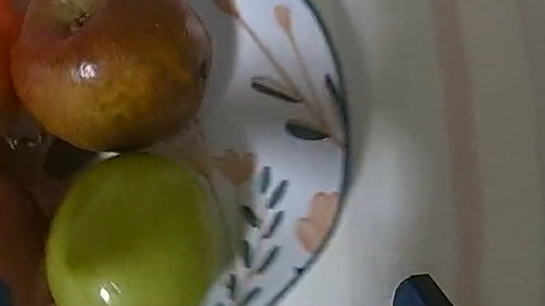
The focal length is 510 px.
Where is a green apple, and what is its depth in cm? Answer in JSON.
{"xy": [133, 254], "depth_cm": 13.9}
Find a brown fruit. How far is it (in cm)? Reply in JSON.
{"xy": [111, 53], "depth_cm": 14.2}
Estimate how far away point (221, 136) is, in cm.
18.9
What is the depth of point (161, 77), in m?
0.147
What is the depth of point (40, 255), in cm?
15.8
